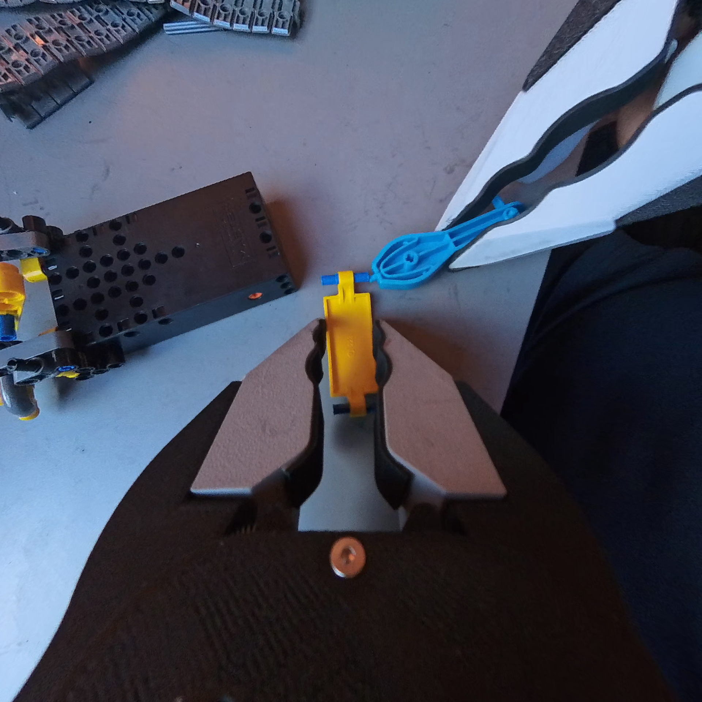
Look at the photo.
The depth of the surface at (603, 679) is 1.5 in.
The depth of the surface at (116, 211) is 6.6 in.
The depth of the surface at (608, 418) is 5.9 in.
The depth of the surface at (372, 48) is 7.2 in.
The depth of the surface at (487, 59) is 7.1 in.
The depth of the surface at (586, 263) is 9.0 in.
